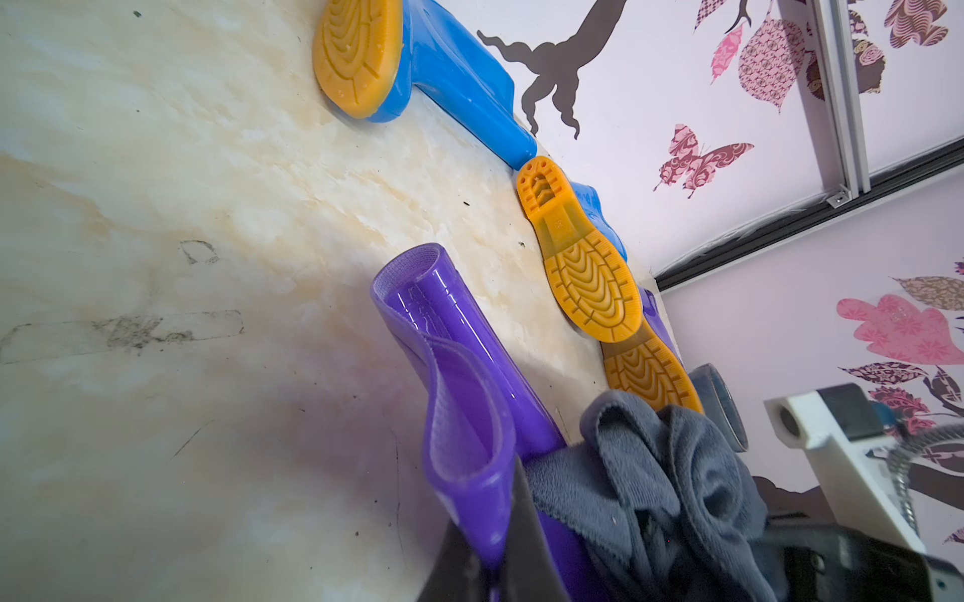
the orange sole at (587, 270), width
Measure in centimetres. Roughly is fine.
approximately 8 centimetres
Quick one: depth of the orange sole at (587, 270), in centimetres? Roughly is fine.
approximately 39 centimetres
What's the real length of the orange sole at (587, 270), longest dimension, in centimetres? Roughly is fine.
approximately 23 centimetres
